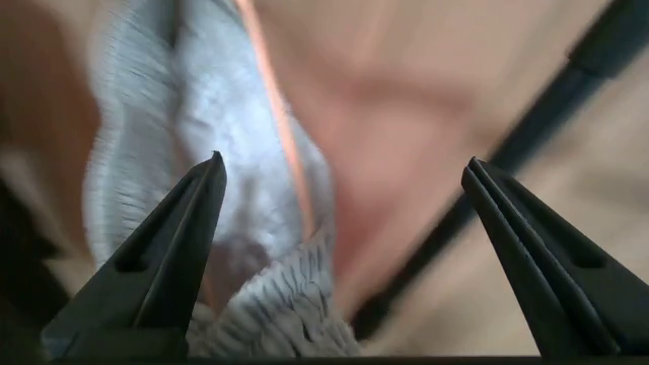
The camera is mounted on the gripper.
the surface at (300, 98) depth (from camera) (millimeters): 389
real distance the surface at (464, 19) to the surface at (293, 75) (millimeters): 183
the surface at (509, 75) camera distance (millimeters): 325
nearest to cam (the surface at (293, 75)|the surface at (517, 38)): surface at (517, 38)
